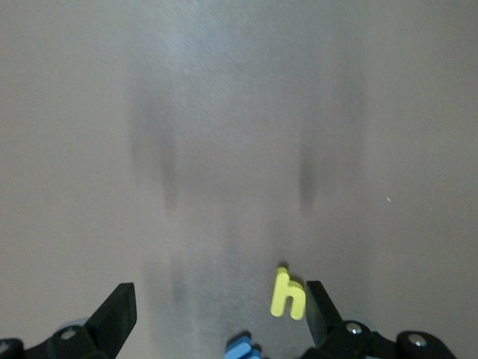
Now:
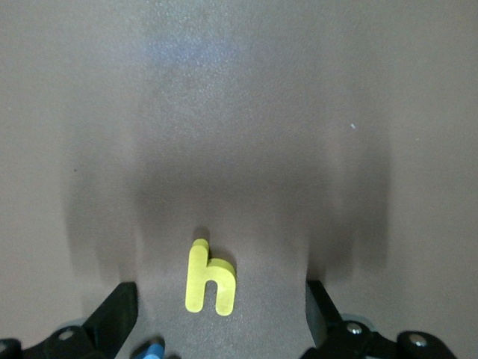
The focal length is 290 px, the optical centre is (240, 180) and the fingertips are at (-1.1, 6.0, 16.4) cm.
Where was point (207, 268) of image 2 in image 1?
[287, 287]
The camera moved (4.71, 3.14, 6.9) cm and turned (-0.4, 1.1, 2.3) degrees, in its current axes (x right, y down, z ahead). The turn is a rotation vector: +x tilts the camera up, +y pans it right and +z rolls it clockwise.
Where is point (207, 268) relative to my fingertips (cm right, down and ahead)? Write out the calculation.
Same point in image 1: (287, 287)
Lens distortion: small
With the camera's turn undone = (287, 287) rotated by (0.4, -1.1, -2.3) degrees = (285, 283)
Shift in x = 285 − 207 = 78 px
Pixels from centre = 285 − 240 = 45 px
Depth = (focal length × move right − pixels from centre × move ahead) / shift = (290 × 4.71 − 45 × 6.9) / 78 = (1365.9 − 310.5) / 78 = 1055.4 / 78 = 13.5 cm
Right of the camera = (x − centre x) × depth / focal length = (207 − 240) × 13.5 / 290 = -1.5 cm
Down from the camera = (y − centre y) × depth / focal length = (268 − 180) × 13.5 / 290 = 4.1 cm
Offset = (right, down, depth) − fingertips = (-1.5, 4.1, 13.5) − (-1.1, 6.0, 16.4) = (-0.4, -1.9, -2.9) cm
Would closing now pinch that exact spot? no
